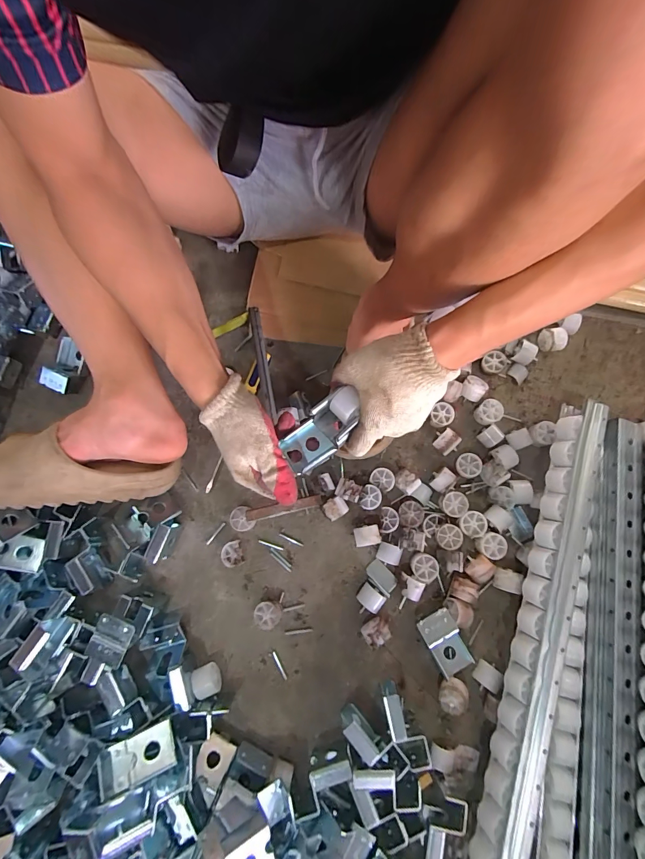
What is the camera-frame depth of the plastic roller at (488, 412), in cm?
54.1
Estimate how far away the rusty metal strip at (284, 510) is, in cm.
50.1
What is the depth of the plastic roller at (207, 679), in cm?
47.1
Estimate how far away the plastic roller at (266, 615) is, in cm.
48.6
